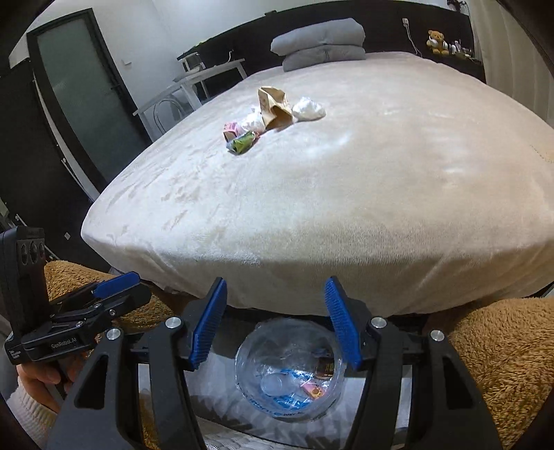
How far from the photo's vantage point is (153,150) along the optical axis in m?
0.630

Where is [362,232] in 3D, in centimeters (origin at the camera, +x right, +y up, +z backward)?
(8.2, -0.3, -18.7)

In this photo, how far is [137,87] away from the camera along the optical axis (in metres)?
1.230

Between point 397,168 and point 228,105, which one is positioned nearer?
point 397,168

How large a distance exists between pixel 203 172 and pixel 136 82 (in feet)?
5.938

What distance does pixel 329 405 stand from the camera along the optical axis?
31.7cm

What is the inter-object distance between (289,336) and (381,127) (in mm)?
506

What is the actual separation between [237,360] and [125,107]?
6.094 feet

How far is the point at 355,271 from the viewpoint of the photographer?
19.9 centimetres

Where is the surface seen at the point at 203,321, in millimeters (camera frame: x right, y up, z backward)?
(-29, -38, -78)

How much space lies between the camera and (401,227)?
173 mm

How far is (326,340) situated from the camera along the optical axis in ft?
1.362

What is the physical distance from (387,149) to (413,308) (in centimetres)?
20.7

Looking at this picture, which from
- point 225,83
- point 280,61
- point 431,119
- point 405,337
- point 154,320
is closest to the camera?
point 405,337

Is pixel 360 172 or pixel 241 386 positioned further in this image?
pixel 241 386

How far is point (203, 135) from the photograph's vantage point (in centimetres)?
49.3

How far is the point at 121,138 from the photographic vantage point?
121.3cm

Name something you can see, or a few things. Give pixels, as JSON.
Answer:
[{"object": "dark door", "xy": [87, 104]}]
